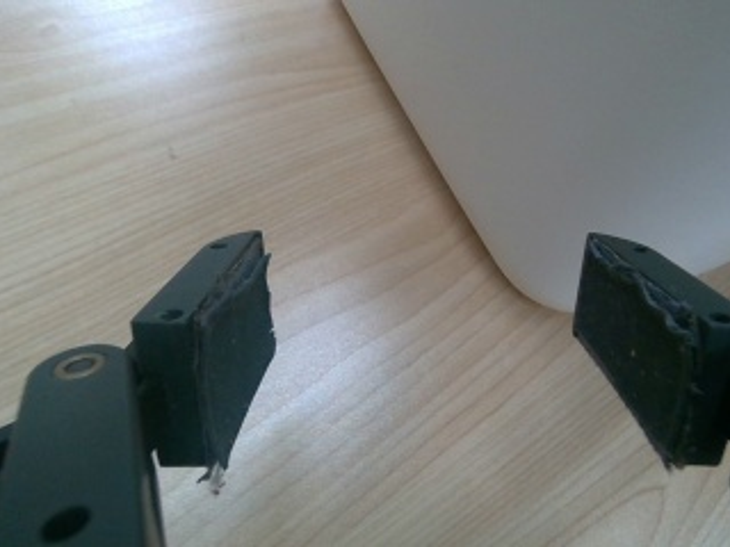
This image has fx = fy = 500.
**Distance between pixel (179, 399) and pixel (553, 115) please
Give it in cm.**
12.0 centimetres.

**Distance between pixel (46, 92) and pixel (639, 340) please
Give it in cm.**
23.5 centimetres.

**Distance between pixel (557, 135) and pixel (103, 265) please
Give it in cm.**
15.6 centimetres.

